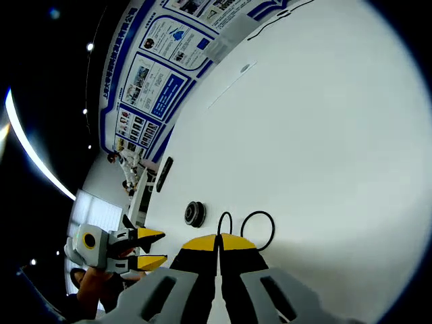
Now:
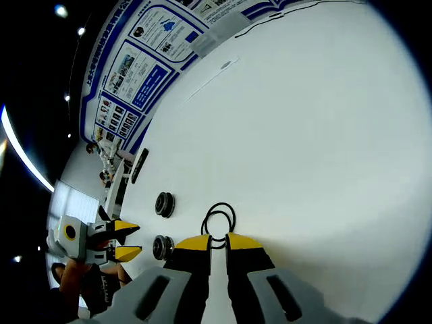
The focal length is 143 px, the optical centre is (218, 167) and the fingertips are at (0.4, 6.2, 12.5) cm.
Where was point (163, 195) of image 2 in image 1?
[193, 204]
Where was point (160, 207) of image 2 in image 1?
[191, 217]
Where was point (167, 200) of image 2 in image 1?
[198, 210]
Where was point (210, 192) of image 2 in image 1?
[236, 200]
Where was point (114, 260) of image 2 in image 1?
[136, 269]
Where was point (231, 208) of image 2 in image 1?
[270, 216]
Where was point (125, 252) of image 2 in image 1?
[148, 261]
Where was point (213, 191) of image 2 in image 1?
[238, 198]
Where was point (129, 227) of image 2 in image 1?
[154, 234]
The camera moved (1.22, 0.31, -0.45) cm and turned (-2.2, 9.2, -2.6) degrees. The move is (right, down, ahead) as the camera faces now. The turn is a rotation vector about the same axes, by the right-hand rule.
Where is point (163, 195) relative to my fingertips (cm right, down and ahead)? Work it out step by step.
Match in image 1: (193, 204)
Lens distortion: small
Corrected for the turn = (193, 204) rotated by (2.2, -9.2, 2.6) degrees = (167, 198)
Disparity in x = 167 - 163 = 4 px, too small to triangulate
Depth by eye ≈ 22.7 cm
Right of the camera ≈ -9.4 cm
Down from the camera ≈ 4.8 cm
From the fingertips = (right, down, depth) - fingertips = (-9.4, 4.8, 22.7) - (0.4, 6.2, 12.5) = (-9.8, -1.4, 10.2) cm
Between the fingers? no
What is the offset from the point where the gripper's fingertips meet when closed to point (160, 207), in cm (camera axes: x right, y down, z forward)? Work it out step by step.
Match in image 1: (191, 217)
Lens distortion: small
Corrected for the turn = (191, 217) rotated by (2.2, -9.2, 2.6) degrees = (165, 211)
Disparity in x = 165 - 160 = 5 px, too small to triangulate
Depth by eye ≈ 21.7 cm
Right of the camera ≈ -9.6 cm
Down from the camera ≈ 6.7 cm
From the fingertips = (right, down, depth) - fingertips = (-9.6, 6.7, 21.7) - (0.4, 6.2, 12.5) = (-10.0, 0.5, 9.2) cm
Between the fingers? no
